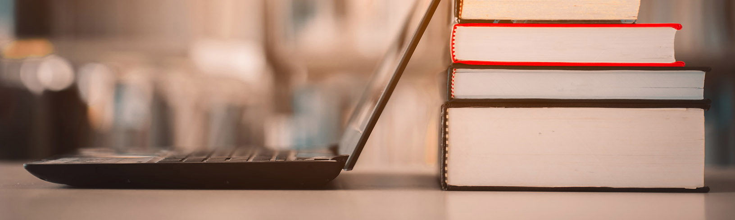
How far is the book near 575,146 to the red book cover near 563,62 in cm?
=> 5.9 cm
